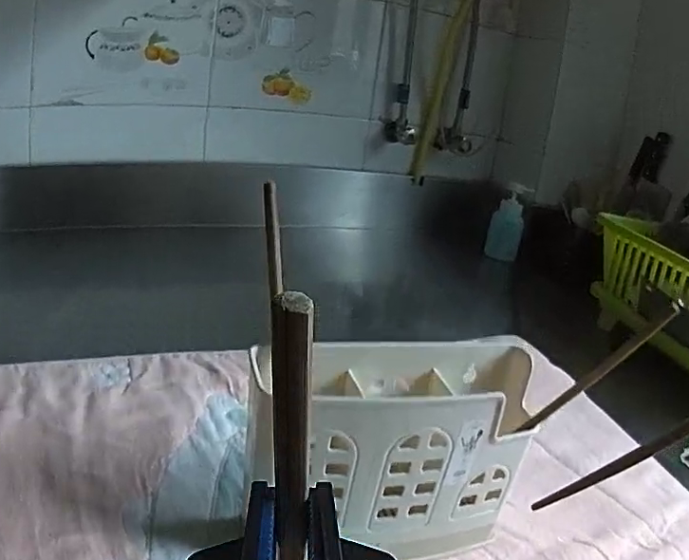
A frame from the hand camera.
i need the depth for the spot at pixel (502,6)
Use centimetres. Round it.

It's roughly 115 cm from the lens.

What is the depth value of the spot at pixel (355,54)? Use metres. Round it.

Somewhere near 1.10 m.

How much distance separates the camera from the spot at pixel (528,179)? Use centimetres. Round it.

About 121 cm from the camera.

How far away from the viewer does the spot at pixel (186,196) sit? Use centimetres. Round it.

Maybe 107 cm.

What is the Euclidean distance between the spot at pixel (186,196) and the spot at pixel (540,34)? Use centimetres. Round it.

About 81 cm, straight-line.

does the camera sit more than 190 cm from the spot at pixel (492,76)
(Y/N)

N

